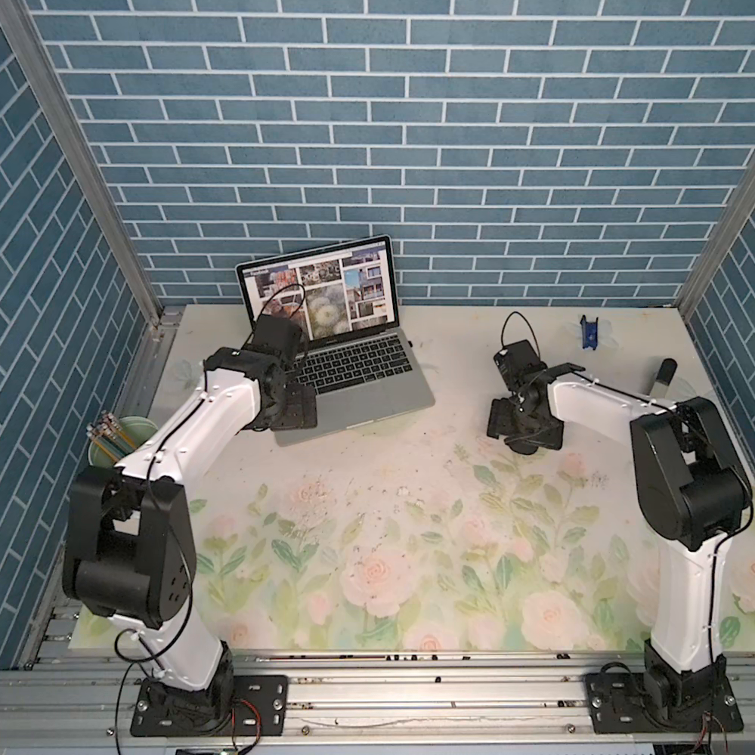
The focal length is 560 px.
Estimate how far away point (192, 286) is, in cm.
122.1
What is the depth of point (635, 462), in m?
0.58
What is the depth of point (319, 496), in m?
0.95
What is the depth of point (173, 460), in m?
0.50
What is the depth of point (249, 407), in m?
0.62
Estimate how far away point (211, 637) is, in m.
0.64
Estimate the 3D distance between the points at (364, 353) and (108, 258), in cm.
53.8
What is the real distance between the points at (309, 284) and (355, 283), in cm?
9.2
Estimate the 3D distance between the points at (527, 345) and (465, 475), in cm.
26.7
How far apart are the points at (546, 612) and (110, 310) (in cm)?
97.0
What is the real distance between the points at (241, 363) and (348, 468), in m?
0.40
